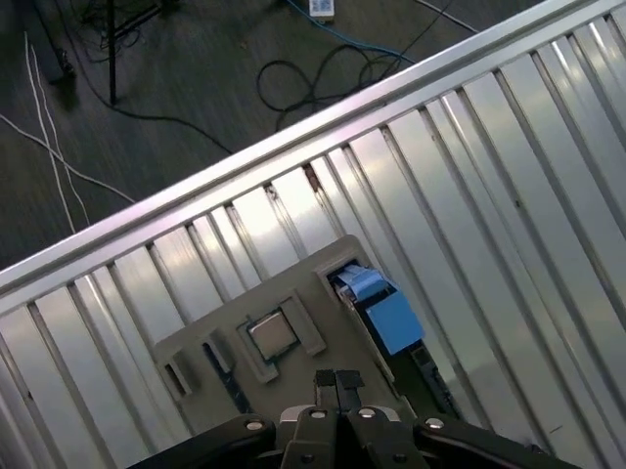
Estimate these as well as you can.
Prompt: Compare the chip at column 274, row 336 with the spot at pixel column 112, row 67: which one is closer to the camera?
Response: the chip at column 274, row 336

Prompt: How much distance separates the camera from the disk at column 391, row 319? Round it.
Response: 19 cm

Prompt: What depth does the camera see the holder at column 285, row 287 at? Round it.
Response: 34 cm

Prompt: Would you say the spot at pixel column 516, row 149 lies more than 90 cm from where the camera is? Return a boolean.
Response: false

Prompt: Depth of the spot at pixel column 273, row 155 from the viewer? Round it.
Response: 36 cm

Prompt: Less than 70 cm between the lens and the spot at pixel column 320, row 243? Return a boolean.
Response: true

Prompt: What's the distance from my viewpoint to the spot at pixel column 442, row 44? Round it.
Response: 123 cm

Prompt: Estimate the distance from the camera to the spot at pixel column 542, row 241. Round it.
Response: 36 cm

